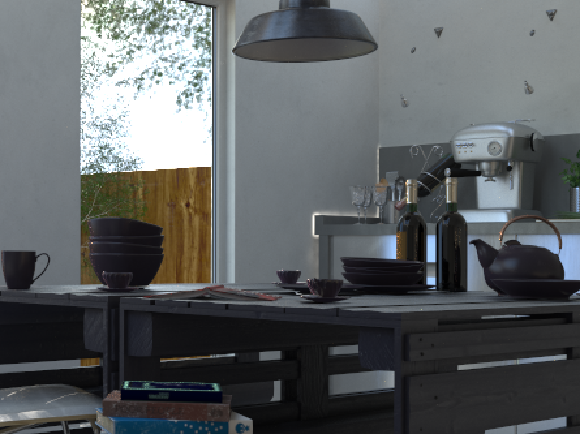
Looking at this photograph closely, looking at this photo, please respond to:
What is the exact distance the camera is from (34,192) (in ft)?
14.8

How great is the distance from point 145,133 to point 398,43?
180 centimetres

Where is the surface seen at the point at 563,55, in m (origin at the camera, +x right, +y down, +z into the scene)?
(1.24, -0.75, 5.83)

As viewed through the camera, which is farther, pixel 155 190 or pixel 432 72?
pixel 432 72

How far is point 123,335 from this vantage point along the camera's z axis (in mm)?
2730

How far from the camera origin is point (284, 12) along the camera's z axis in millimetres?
3429

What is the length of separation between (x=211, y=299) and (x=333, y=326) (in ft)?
1.84

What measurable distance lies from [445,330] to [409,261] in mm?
1117

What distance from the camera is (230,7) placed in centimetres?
553

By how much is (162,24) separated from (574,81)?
1.95 meters

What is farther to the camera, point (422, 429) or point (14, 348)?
point (14, 348)

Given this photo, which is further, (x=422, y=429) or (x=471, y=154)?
(x=471, y=154)

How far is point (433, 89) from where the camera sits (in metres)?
6.24

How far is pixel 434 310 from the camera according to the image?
2.37m

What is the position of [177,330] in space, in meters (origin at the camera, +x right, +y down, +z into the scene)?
(-0.27, 0.27, 2.75)

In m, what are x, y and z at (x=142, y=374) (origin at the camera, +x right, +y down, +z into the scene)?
(-0.36, 0.39, 2.78)

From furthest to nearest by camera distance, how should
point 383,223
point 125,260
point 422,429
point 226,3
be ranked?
point 383,223, point 226,3, point 125,260, point 422,429

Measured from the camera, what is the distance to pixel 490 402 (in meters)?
2.51

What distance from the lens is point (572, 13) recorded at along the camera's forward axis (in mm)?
5811

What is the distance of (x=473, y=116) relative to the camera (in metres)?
6.10

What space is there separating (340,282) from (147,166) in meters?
2.58

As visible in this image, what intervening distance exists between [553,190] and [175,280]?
73.1 inches

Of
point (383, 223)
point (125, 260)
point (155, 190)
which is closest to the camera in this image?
point (125, 260)
